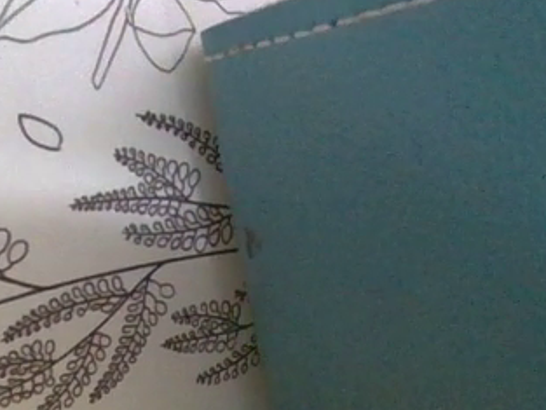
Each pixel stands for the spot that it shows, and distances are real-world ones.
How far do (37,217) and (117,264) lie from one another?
1.2 cm

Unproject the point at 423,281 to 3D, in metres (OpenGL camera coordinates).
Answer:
(0.013, -0.007, -0.062)

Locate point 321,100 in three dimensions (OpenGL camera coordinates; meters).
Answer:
(0.005, 0.010, -0.067)

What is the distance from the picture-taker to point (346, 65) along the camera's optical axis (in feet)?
0.209

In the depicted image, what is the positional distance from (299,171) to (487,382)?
0.028 meters

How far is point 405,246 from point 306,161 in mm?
15

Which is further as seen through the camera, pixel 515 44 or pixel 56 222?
pixel 56 222

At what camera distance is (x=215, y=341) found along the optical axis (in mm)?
92

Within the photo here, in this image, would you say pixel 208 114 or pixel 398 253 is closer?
pixel 398 253

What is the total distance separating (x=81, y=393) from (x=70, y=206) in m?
0.022

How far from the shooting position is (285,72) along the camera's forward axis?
0.071 m

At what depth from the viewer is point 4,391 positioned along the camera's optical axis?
71mm

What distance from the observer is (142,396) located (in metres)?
0.083

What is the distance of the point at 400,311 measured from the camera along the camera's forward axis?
0.065 meters

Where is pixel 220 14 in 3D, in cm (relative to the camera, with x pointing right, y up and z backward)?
(-0.7, 2.4, -9.0)

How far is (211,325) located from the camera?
9.1 centimetres

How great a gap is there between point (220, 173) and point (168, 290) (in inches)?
0.67

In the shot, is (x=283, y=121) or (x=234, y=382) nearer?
(x=283, y=121)

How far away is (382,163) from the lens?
63mm

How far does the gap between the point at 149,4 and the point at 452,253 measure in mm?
47

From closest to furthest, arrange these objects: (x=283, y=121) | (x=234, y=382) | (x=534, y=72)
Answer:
(x=534, y=72) → (x=283, y=121) → (x=234, y=382)

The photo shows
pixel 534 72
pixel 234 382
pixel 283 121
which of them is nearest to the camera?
pixel 534 72

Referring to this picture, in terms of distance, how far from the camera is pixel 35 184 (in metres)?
0.072
